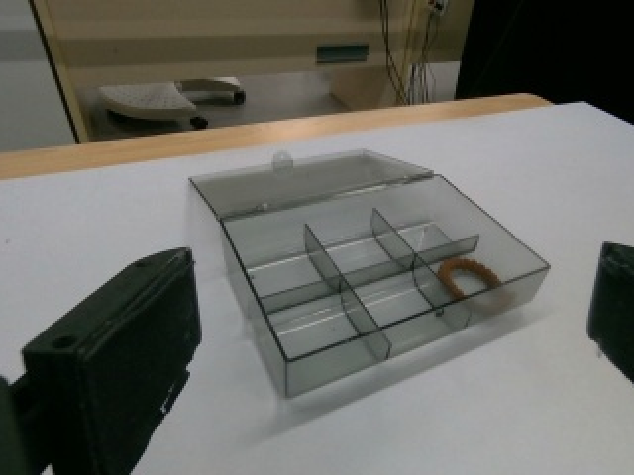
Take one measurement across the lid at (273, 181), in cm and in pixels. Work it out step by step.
Actual size ≈ 18.3 cm
Edge pixels: (202, 196), (392, 158)
Apparent size = √((392 − 202)² + (196 − 158)²) = 194 px
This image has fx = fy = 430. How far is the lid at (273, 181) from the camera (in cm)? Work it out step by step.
Distance = focal length × actual size ÷ apparent size = 430 × 18.3 ÷ 194 = 40.6 cm
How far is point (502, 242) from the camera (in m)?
0.31
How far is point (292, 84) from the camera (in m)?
2.25
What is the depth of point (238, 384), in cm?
23.8
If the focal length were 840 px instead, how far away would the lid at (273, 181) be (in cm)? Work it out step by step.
Distance = focal length × actual size ÷ apparent size = 840 × 18.3 ÷ 194 = 79.2 cm
